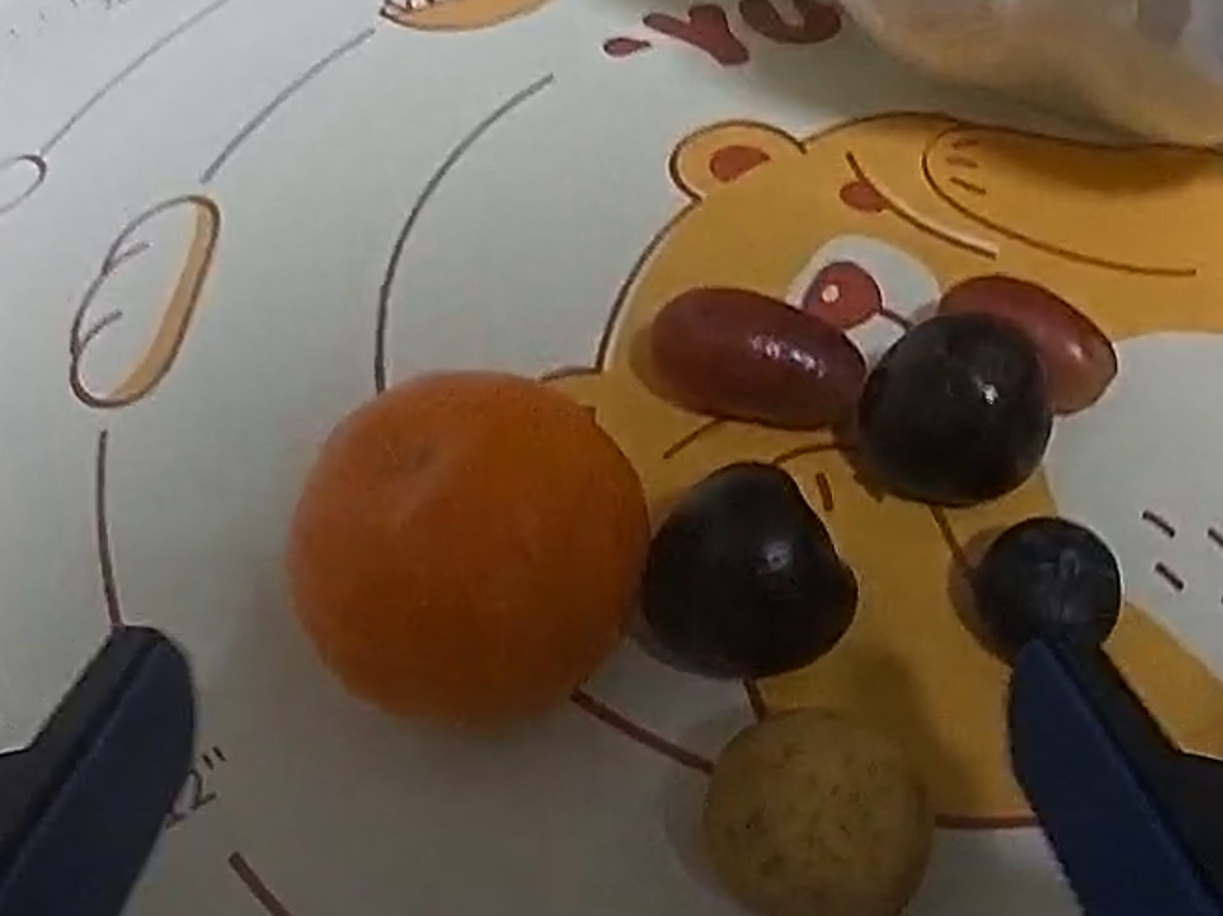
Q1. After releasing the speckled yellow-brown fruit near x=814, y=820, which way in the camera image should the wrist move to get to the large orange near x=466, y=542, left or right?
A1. left

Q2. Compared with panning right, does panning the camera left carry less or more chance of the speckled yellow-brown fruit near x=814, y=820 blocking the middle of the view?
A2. less

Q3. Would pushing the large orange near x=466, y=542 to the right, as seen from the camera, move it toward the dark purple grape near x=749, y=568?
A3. yes

